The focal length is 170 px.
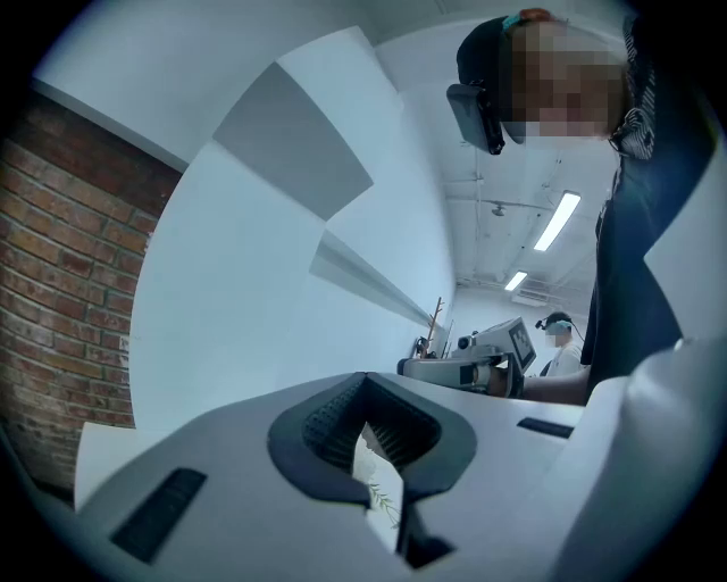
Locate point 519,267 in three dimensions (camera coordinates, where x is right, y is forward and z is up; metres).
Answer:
(3.370, 2.948, 0.461)

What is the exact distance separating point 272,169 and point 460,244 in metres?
3.514

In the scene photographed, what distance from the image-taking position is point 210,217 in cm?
26.0

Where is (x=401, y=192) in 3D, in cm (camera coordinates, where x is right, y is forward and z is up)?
(23.3, 96.6, 59.6)

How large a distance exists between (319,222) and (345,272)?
42.6 centimetres

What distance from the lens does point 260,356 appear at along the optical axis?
0.409 meters

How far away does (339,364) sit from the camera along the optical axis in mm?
1006

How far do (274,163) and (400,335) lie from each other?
1.741 meters

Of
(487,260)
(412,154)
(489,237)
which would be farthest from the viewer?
(487,260)

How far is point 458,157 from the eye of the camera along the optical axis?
1.566m

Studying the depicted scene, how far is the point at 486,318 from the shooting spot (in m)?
4.022

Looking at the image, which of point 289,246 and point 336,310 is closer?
point 289,246

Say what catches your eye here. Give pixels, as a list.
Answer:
- thin green sprig [383,500]

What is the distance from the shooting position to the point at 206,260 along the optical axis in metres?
0.271

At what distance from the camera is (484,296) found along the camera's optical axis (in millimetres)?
4301

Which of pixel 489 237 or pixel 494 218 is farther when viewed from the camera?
pixel 489 237

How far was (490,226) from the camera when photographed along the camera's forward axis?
2358 millimetres

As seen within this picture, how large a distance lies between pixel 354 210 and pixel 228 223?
1.624 feet
